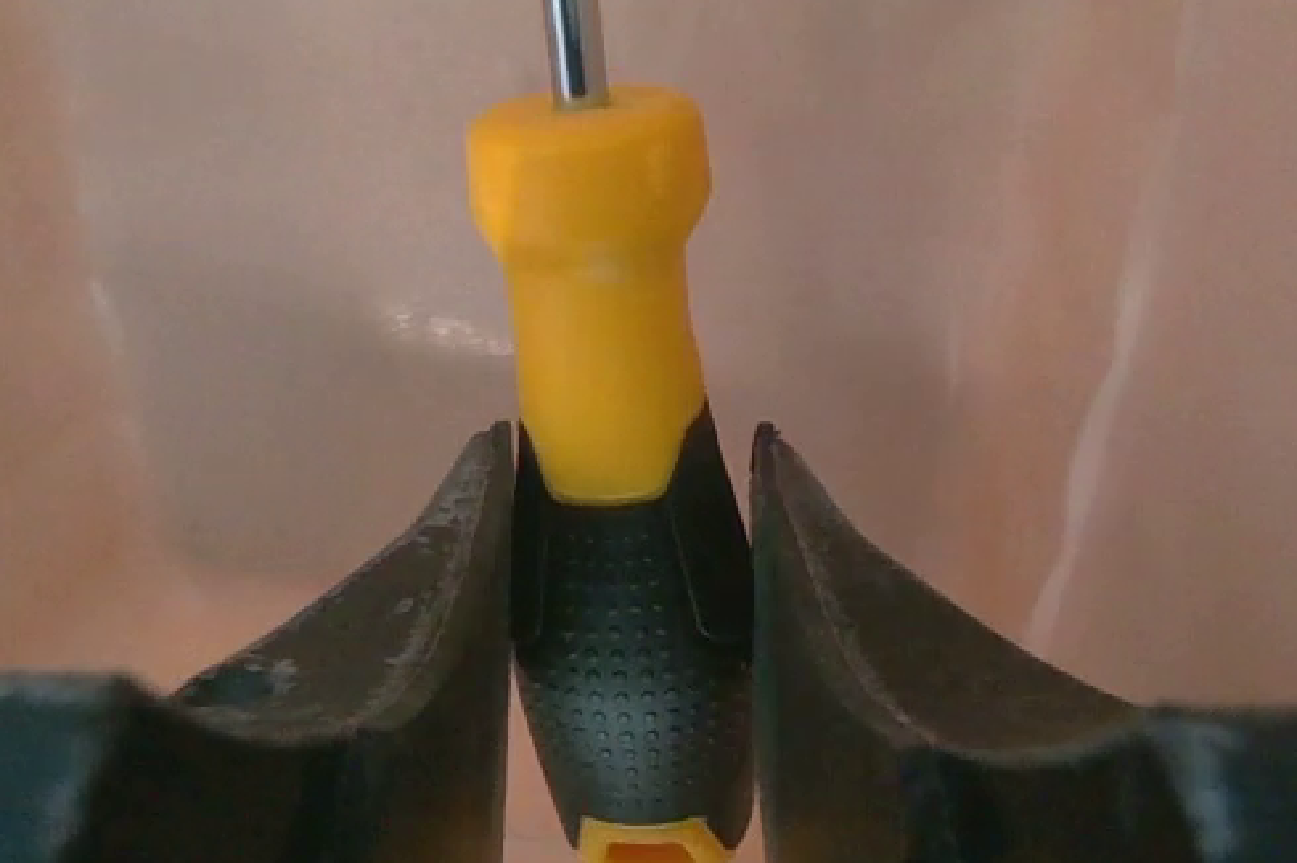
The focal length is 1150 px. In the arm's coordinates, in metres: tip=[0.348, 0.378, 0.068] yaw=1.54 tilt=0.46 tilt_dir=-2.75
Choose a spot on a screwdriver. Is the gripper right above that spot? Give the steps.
Screwdriver: pixel (586, 154)
Where the gripper would land: (643, 455)
Gap right in the picture ≈ -0.002 m
Gap up in the picture ≈ 0.047 m
Picture right, in the arm's axes = (cos(yaw), sin(yaw)) = (cos(1.54), sin(1.54)) = (0.031, 1.000)
Picture up, in the arm's axes = (-sin(yaw), cos(yaw)) = (-1.000, 0.031)
Move = gap right × picture right + gap up × picture up = -0.002 × (0.031, 1.000) + 0.047 × (-1.000, 0.031) = (-0.047, -0.001) m
Target = tip + move = (0.348, 0.378) + (-0.047, -0.001) = (0.301, 0.377) m
Distance to move = √((-0.047)² + (-0.001)²) = 0.047 m
Lined up (within 0.02 m)? 0.047 ≥ 0.02, so no
